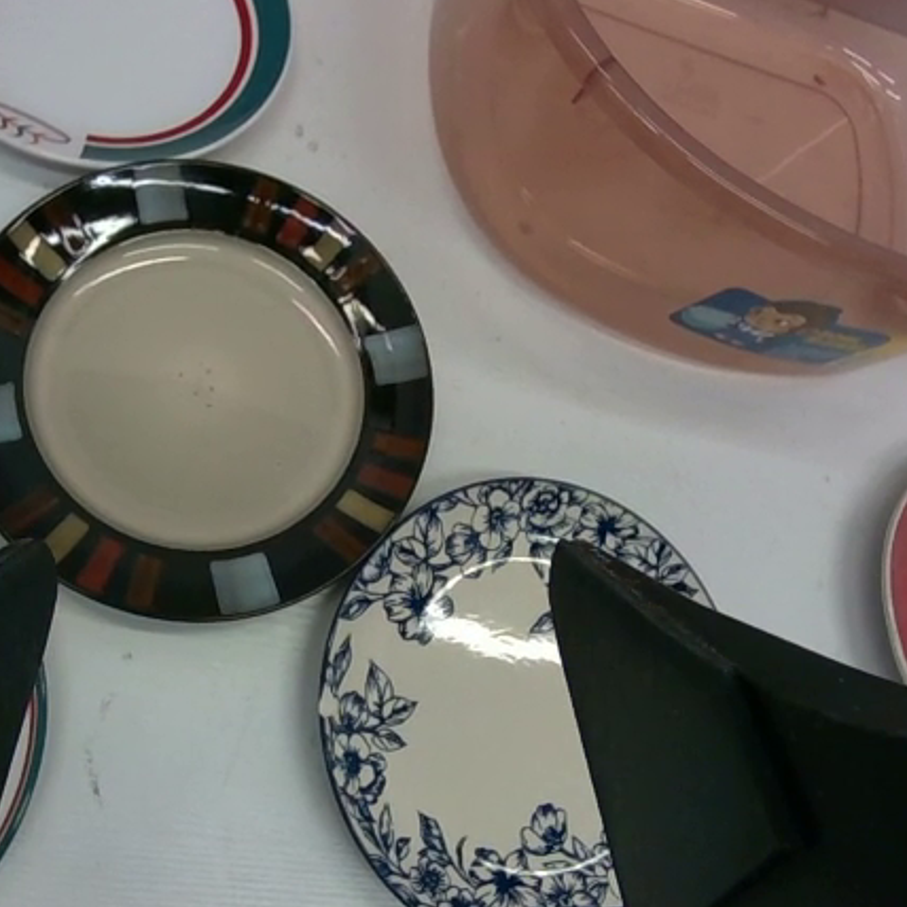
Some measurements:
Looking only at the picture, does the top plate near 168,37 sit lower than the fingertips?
No

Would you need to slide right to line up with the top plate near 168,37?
No

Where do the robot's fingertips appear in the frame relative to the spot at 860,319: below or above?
Below

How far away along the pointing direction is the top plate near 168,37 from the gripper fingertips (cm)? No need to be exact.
Approximately 38 cm

